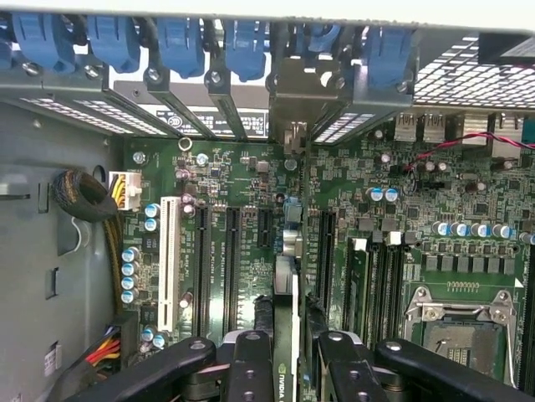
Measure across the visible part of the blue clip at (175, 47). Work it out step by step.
Physical size ≈ 1.2 cm
Edge pixels: (160, 49), (201, 44)
Apparent size = √((201 − 160)² + (49 − 44)²) = 41 px
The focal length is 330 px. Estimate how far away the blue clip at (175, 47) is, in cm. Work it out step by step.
Distance = focal length × physical size ÷ apparent size = 330 × 1.2 ÷ 41 = 9.7 cm
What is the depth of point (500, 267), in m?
0.22
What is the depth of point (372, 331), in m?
0.22
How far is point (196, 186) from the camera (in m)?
0.22
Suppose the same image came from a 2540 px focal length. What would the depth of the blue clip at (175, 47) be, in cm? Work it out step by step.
Distance = focal length × physical size ÷ apparent size = 2540 × 1.2 ÷ 41 = 74.3 cm
